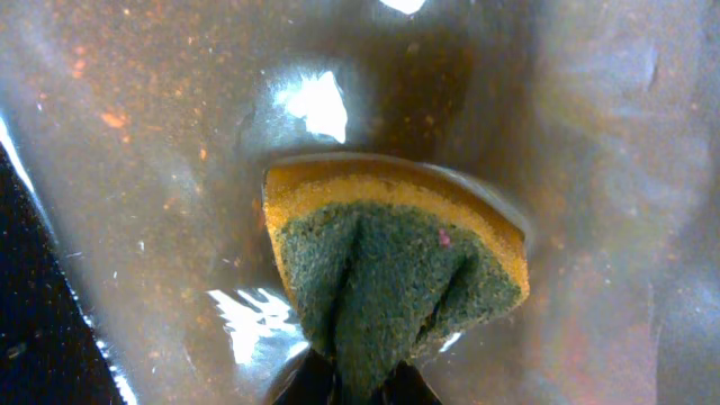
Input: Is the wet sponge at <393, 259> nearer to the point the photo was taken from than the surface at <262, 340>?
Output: yes
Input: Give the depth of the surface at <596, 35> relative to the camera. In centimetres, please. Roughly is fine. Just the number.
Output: 7
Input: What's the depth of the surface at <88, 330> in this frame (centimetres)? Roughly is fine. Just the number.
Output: 9
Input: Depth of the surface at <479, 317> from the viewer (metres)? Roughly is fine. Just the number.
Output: 0.07
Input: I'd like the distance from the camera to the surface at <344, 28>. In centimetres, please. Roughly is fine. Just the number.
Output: 7
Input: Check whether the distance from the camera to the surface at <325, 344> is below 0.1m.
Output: yes
